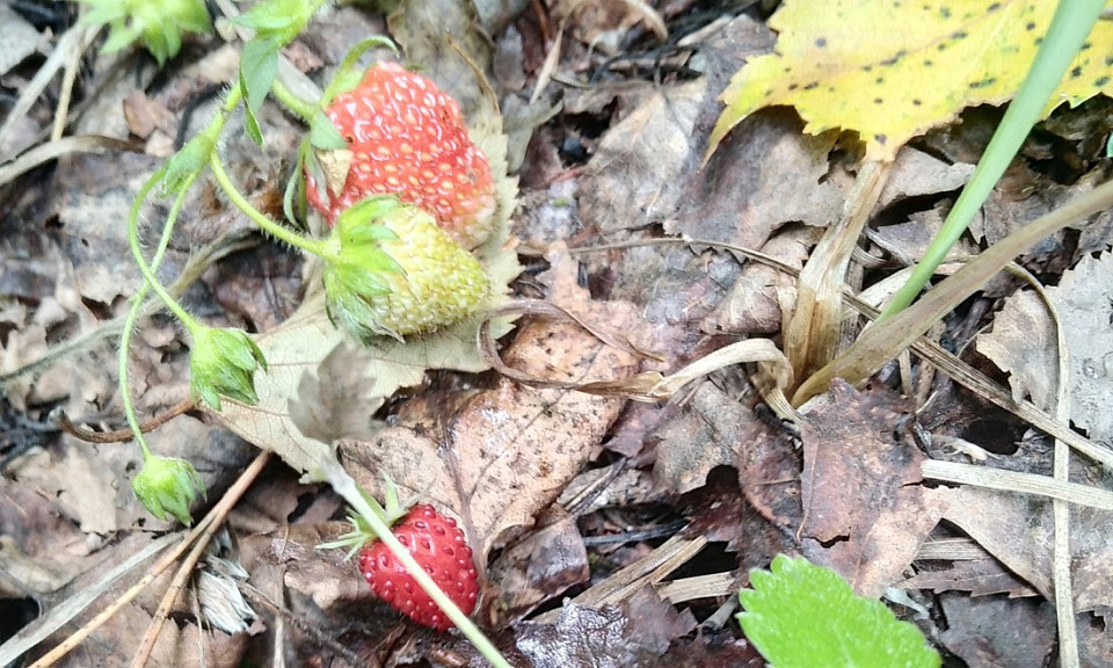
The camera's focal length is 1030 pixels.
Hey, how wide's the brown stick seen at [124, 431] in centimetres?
0.1
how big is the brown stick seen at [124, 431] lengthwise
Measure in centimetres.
1.2
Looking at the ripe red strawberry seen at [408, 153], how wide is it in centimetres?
1.5
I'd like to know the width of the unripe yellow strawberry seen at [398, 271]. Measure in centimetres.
1.1
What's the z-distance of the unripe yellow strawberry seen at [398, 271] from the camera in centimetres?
8.3
